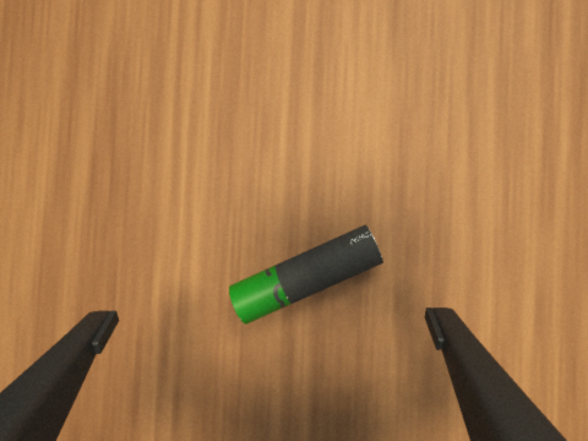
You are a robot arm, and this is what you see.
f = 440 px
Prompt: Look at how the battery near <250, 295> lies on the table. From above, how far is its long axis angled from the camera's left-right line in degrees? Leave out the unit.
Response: 24

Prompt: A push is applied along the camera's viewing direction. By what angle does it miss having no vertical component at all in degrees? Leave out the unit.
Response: 85

